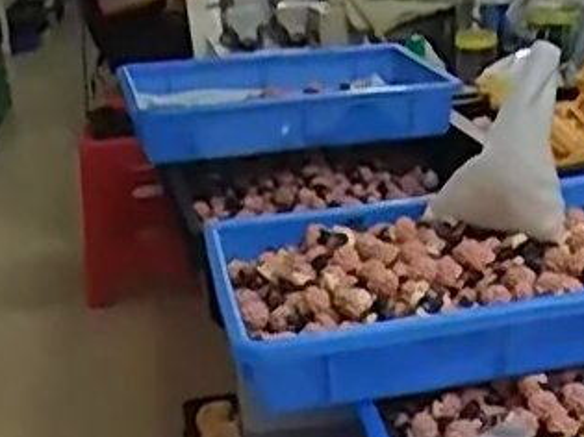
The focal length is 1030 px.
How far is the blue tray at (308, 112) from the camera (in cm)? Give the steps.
Opposite edges: (127, 115), (460, 84)
Physical size ~ 41.9 cm
Size in the image = sqrt((460 - 127)**2 + (115 - 84)**2) = 334 px
Depth = focal length * physical size / size in the image = 1030 * 41.9 / 334 = 129.2 cm
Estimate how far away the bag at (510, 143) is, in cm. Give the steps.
Opposite edges: (541, 40), (541, 242)
Physical size ~ 15.3 cm
Size in the image = 242 - 40 = 202 px
Depth = focal length * physical size / size in the image = 1030 * 15.3 / 202 = 78.0 cm
